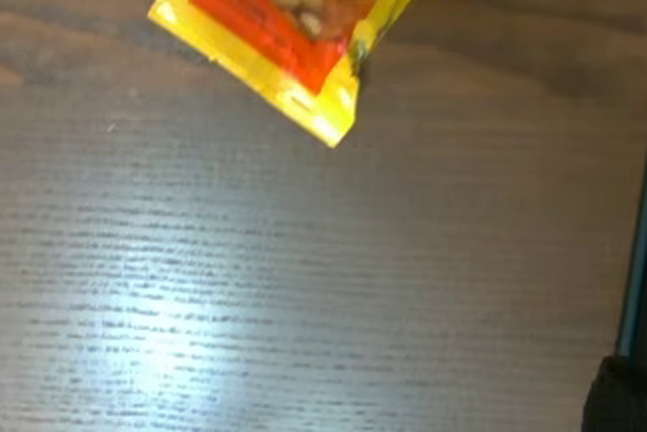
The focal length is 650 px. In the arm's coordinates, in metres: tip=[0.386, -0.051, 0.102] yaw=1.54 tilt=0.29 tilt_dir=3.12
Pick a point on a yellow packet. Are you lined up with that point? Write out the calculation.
Yellow packet: pixel (284, 5)
Where the gripper would land: (280, 206)
Gap right in the picture ~ 0.000 m
Gap up in the picture ~ 0.060 m
Picture right, in the arm's axes = (cos(yaw), sin(yaw)) = (cos(1.54), sin(1.54)) = (0.031, 1.000)
Picture up, in the arm's axes = (-sin(yaw), cos(yaw)) = (-1.000, 0.031)
Move = gap right * picture right + gap up * picture up = 0.000 * (0.031, 1.000) + 0.060 * (-1.000, 0.031) = (-0.060, 0.002) m
New position = tip + move = (0.386, -0.051) + (-0.060, 0.002) = (0.326, -0.049) m
Length of the move = sqrt((-0.060)**2 + 0.002**2) = 0.060 m
Lined up (within 0.02 m)? 0.060 >= 0.02, so no
